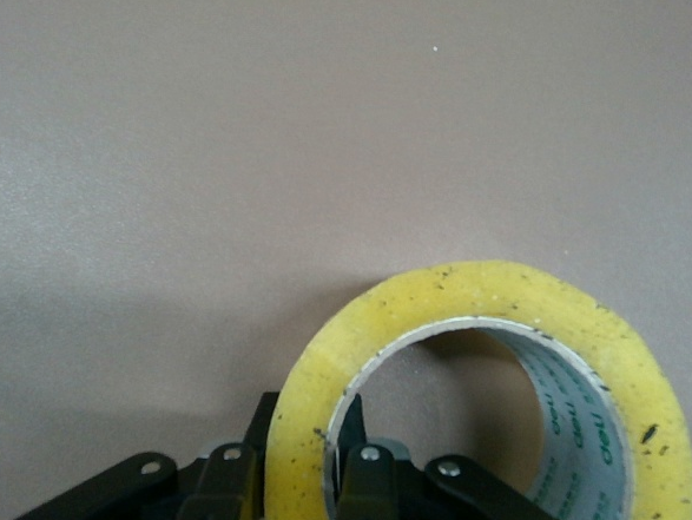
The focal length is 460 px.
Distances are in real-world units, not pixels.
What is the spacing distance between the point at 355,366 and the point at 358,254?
0.061 m

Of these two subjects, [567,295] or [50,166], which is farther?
[50,166]

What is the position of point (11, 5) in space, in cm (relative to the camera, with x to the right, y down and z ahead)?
(-12.5, -9.5, 16.9)

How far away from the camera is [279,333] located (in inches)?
6.51

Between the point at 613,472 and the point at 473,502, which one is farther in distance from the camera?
the point at 613,472

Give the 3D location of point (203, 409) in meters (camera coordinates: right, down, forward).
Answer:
(-0.050, 0.052, 0.158)

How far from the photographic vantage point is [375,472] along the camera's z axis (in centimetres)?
10.9

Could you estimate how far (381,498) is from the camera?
9.5 centimetres

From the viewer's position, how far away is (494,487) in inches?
4.10

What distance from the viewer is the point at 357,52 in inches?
7.30

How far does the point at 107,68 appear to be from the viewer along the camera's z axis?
0.170m

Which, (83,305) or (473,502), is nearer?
(473,502)

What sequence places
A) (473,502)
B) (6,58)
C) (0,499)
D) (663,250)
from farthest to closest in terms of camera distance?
(663,250)
(6,58)
(0,499)
(473,502)

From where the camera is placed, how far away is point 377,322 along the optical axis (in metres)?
0.123

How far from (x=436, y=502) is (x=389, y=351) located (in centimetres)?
3.7

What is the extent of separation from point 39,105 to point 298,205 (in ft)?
0.333

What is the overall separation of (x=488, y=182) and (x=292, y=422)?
0.122 m

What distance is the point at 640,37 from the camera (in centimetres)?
20.6

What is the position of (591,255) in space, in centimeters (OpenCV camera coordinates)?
(10.0, -0.2, 18.7)

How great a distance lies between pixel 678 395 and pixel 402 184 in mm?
140

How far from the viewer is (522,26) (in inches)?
7.79

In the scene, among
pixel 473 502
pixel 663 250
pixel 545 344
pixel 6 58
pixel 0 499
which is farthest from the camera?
pixel 663 250

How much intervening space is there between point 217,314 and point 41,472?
76 mm
